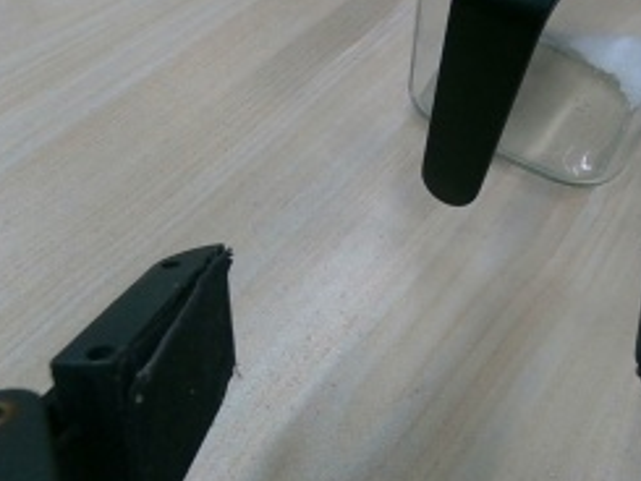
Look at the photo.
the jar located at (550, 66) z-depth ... 5.2in
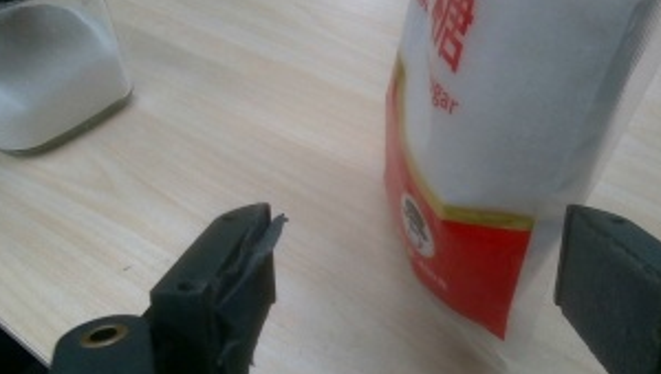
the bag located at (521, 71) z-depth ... 3.7in
